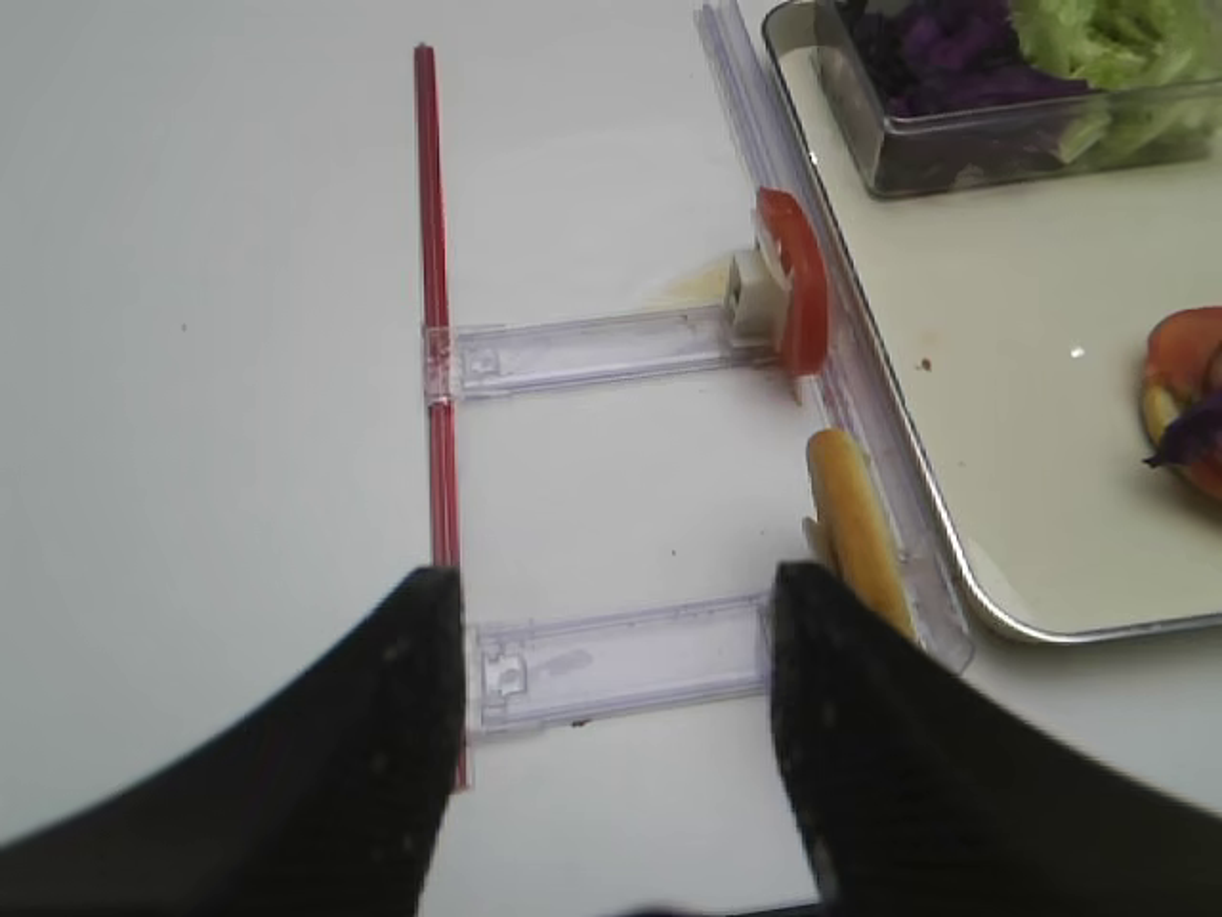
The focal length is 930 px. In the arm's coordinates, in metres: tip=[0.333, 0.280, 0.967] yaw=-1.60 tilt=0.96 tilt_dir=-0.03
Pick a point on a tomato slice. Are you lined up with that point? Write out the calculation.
Tomato slice: at (804, 342)
Spot straight below the gripper: (612, 875)
Gap right in the picture ≈ 0.077 m
Gap up in the picture ≈ 0.182 m
Picture right, in the arm's axes = (cos(yaw), sin(yaw)) = (cos(-1.60), sin(-1.60)) = (-0.029, -1.000)
Picture up, in the arm's axes = (-sin(yaw), cos(yaw)) = (1.000, -0.029)
Move = gap right * picture right + gap up * picture up = 0.077 * (-0.029, -1.000) + 0.182 * (1.000, -0.029) = (0.180, -0.082) m
Target = tip + move = (0.333, 0.280) + (0.180, -0.082) = (0.513, 0.198) m
Distance to move = sqrt(0.180^2 + (-0.082)^2) = 0.198 m
Lined up (within 0.02 m)? 0.198 >= 0.02, so no
